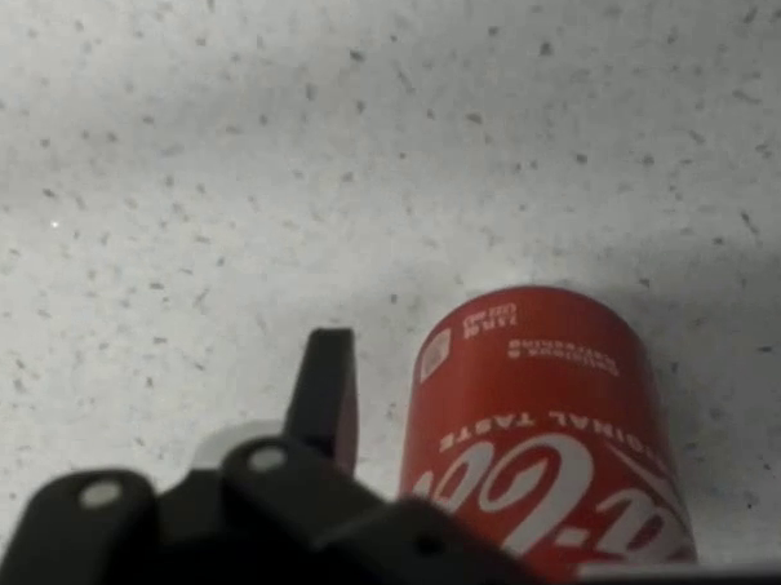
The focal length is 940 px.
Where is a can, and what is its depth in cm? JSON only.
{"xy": [540, 459], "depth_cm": 16.7}
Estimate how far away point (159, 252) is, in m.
0.221
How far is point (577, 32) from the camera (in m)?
0.191
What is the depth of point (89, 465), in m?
0.255
